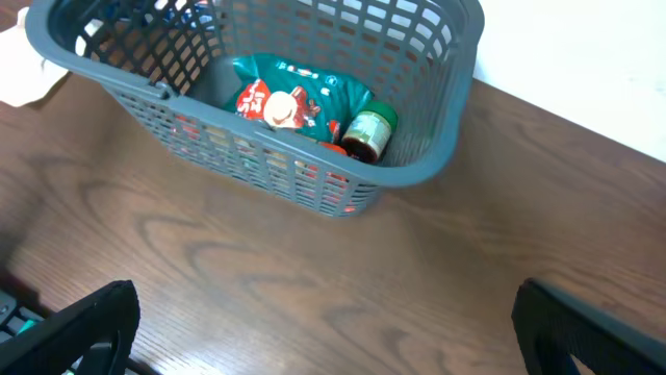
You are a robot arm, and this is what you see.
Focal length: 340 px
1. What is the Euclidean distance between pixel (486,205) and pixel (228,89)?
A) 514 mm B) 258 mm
A
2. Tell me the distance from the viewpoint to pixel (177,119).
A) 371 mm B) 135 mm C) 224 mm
A
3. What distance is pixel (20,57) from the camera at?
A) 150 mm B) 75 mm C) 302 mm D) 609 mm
D
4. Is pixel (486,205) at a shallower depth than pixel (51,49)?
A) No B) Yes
A
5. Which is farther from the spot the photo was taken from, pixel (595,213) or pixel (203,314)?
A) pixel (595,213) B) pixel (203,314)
A
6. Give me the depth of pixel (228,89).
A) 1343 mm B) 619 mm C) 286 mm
B
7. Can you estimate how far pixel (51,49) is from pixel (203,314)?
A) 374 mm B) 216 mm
A
